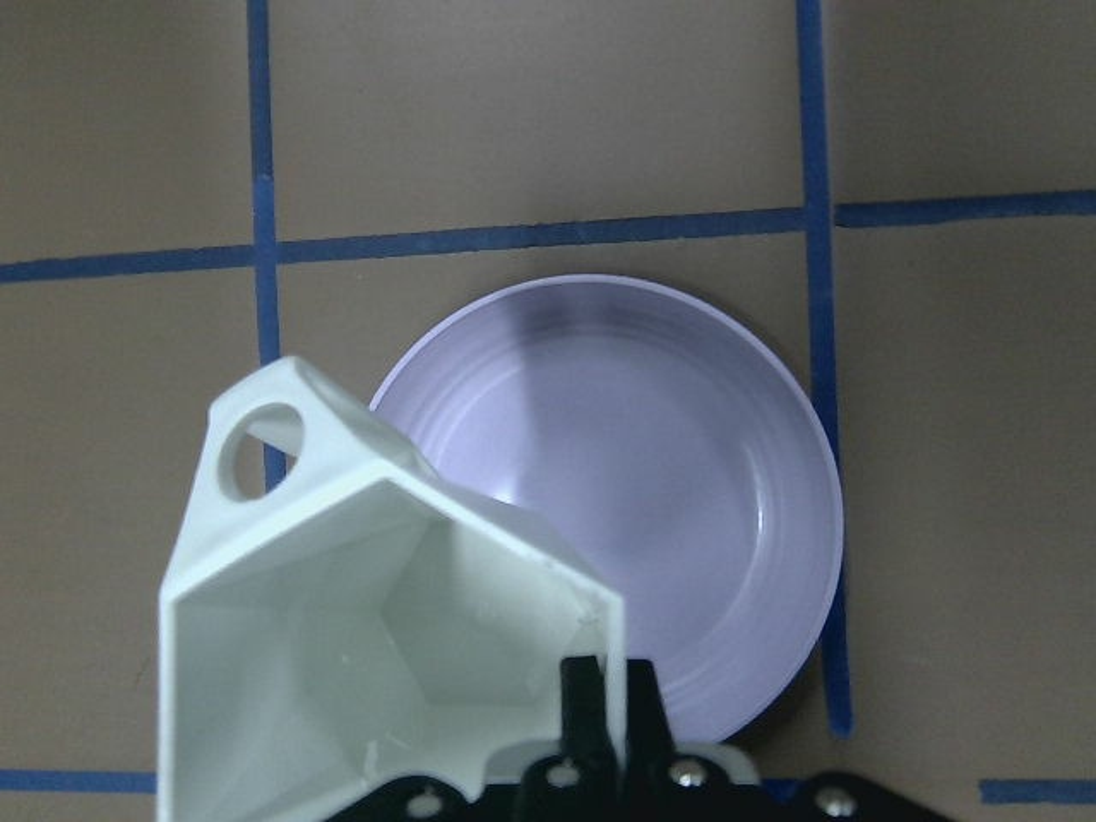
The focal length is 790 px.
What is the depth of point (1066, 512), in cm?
31.6
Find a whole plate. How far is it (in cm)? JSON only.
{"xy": [603, 403], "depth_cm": 33.0}
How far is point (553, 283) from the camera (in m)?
0.310
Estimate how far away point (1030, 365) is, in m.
0.316
